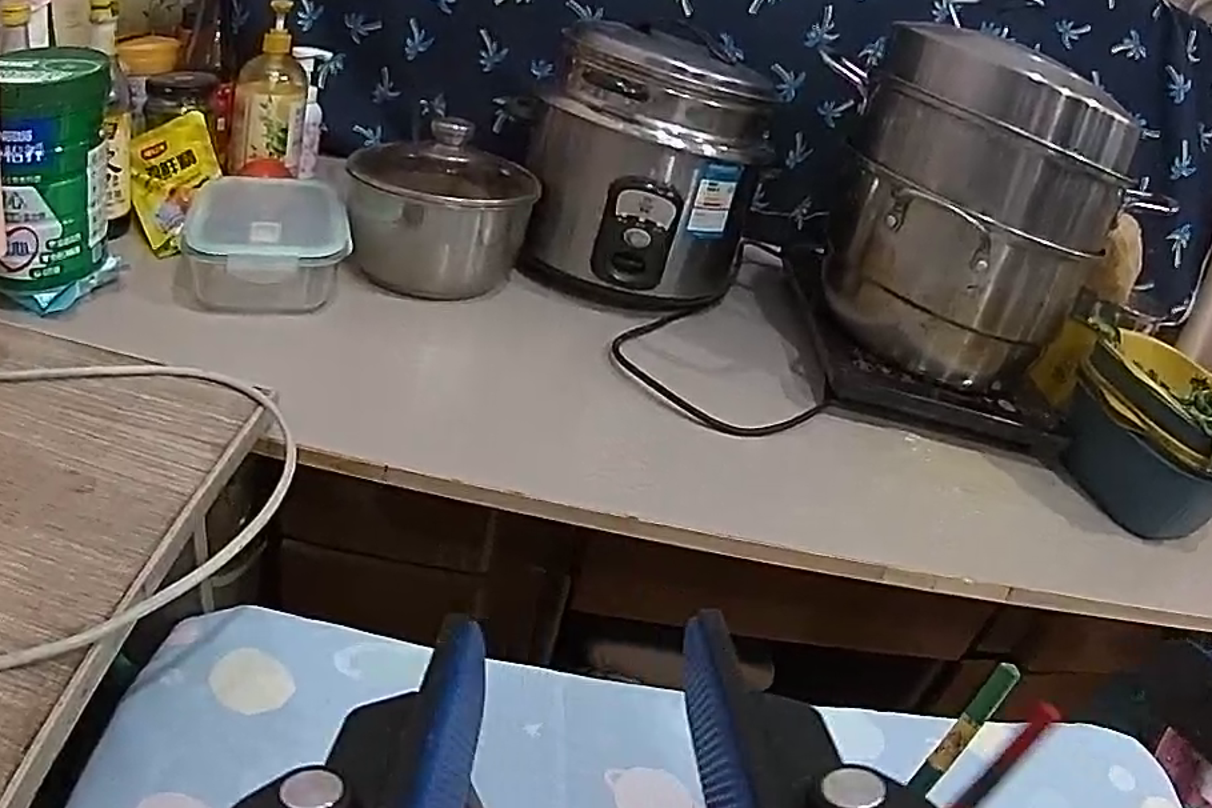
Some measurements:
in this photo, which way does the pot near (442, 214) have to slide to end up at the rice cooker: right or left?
right
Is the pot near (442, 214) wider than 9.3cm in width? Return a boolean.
true
